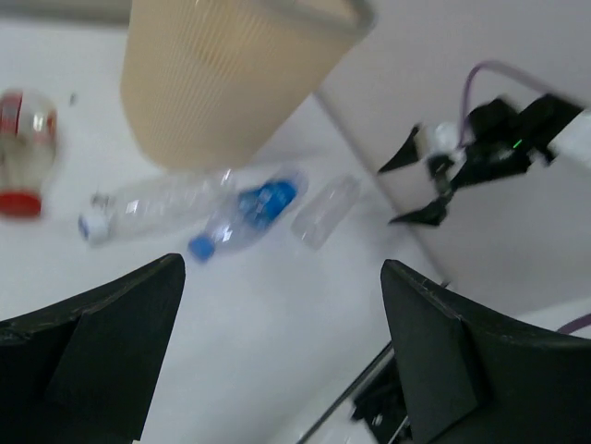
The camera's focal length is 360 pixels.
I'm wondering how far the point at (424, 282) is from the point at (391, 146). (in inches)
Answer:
Approx. 28.6 in
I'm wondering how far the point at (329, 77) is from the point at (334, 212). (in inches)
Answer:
Approx. 13.9 in
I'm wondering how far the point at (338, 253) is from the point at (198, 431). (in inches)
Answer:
Approx. 14.3 in
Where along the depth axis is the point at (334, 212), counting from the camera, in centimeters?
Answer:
Approx. 70.7 cm
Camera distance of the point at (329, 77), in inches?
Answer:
Approx. 33.4 in
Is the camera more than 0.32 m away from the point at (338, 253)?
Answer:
Yes
